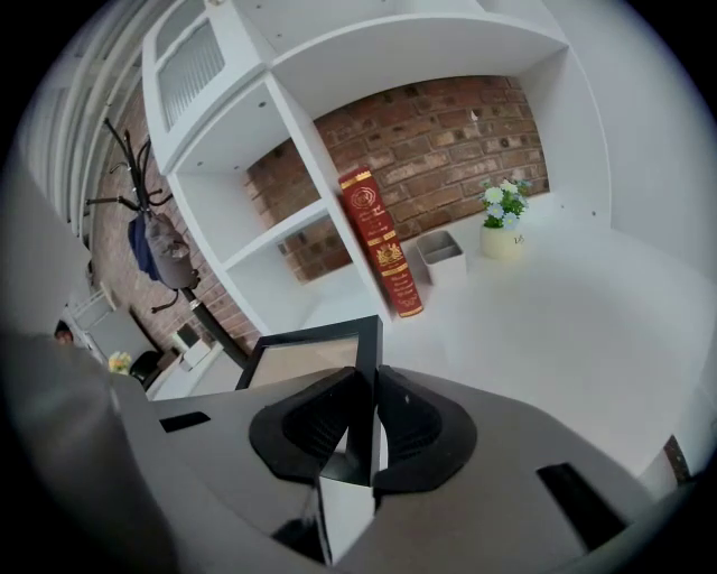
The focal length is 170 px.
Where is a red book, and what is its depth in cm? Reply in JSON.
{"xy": [364, 206], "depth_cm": 23.4}
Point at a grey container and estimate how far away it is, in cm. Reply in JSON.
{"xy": [441, 251], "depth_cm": 37.9}
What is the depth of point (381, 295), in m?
0.315
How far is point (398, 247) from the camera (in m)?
0.265
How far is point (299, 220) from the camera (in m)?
0.244
